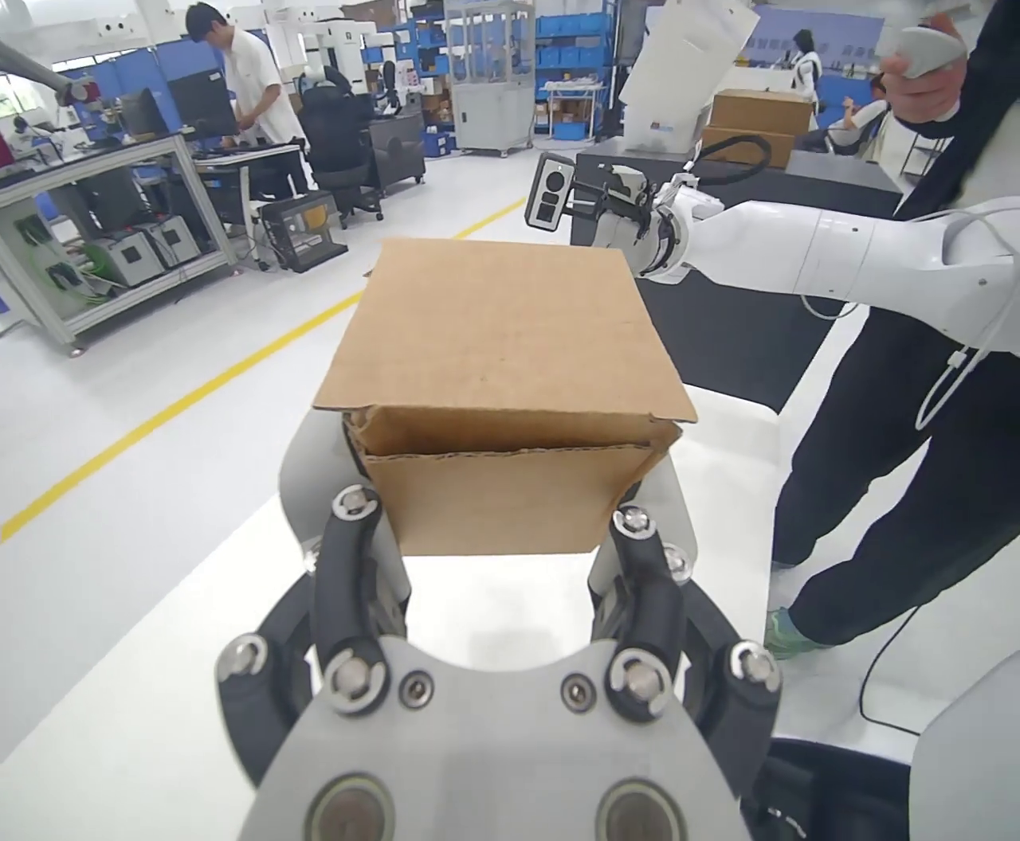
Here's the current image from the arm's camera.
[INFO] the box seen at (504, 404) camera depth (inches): 3
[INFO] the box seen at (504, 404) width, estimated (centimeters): 8
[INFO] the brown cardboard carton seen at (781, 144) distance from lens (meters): 0.81
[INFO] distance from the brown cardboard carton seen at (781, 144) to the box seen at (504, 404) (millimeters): 1168
